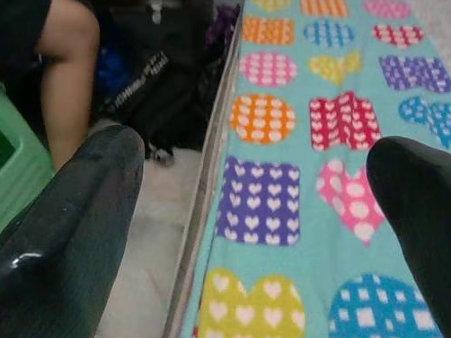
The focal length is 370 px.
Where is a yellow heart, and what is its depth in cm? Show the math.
Pixel: (269, 313)
Edges: (201, 304), (302, 304)
Size in the image = 302 − 201 = 101 px
Physical size ≈ 11.3 cm
Depth = focal length × physical size ÷ size in the image = 370 × 11.3 ÷ 101 = 41.4 cm
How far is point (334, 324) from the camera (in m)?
0.393
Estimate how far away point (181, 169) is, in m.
1.126
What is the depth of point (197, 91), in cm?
108.7
